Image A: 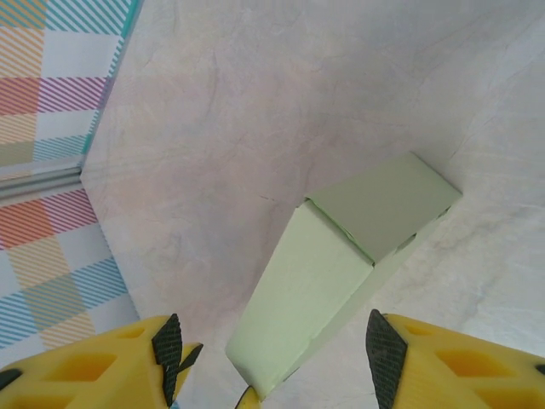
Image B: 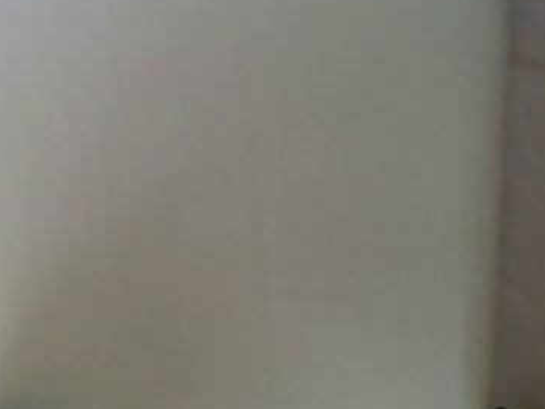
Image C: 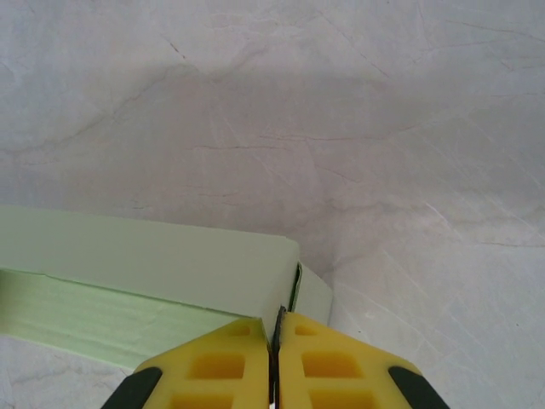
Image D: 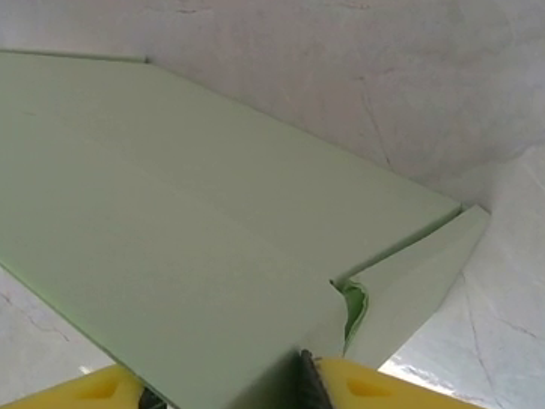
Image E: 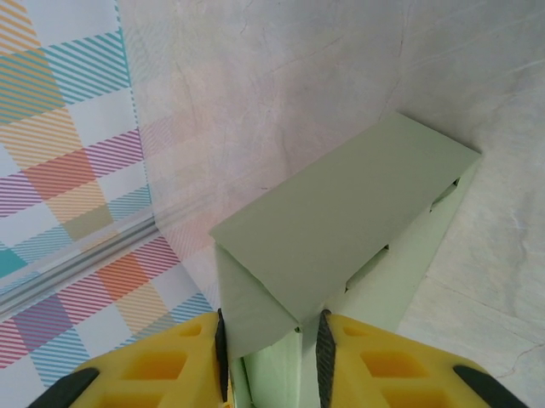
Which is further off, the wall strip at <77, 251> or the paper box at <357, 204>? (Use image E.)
the wall strip
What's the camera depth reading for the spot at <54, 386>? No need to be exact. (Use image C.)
26 centimetres
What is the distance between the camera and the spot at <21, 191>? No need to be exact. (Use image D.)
11 centimetres
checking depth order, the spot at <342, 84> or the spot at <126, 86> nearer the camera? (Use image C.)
the spot at <342, 84>
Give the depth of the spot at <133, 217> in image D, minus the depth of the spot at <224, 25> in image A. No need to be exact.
-18 centimetres
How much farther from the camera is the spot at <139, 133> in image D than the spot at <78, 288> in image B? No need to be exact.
6 centimetres
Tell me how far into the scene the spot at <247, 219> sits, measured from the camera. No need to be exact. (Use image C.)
21 centimetres
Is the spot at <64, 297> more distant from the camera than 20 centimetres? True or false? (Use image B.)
false
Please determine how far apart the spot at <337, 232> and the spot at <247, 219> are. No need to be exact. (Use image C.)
6 centimetres
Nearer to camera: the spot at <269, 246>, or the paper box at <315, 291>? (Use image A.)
the paper box at <315, 291>
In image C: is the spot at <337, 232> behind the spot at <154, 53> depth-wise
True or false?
false
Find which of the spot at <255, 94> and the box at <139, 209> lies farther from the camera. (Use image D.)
the spot at <255, 94>
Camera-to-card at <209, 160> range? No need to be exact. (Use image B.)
9 centimetres
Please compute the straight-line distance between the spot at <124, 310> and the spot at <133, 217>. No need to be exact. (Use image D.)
3 centimetres
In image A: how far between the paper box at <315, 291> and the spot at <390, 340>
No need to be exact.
7 centimetres
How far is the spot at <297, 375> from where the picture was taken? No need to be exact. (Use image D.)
10 centimetres
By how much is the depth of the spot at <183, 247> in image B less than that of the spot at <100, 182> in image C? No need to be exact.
16 centimetres
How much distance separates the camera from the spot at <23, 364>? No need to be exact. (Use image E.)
65 centimetres
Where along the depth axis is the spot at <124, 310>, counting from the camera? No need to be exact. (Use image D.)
9 centimetres
